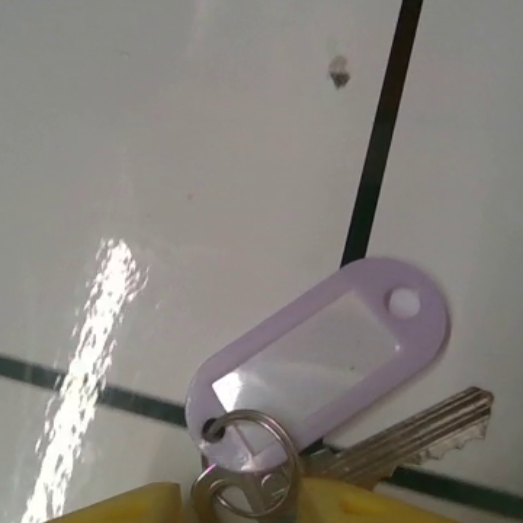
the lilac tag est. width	0.9 inches
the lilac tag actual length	2.0 inches
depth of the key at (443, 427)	3.8 inches
